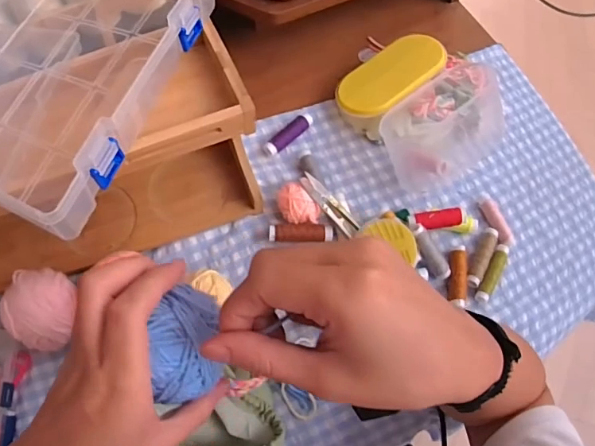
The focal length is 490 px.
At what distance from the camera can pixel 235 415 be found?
34.0cm

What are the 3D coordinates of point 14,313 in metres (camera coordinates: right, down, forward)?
(-0.233, 0.086, 0.362)

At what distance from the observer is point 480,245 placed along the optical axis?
489 mm

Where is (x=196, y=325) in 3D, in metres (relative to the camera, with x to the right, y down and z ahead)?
(-0.049, 0.053, 0.244)

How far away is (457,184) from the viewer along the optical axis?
517mm

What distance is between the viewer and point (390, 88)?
504 millimetres

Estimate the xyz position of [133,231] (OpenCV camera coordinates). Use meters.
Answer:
(-0.159, 0.009, 0.458)

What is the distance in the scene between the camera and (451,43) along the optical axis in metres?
0.585

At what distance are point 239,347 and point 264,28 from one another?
1.535 ft

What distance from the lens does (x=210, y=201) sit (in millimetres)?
481

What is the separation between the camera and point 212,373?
252 mm

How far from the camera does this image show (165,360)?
232 millimetres

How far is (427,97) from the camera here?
513mm
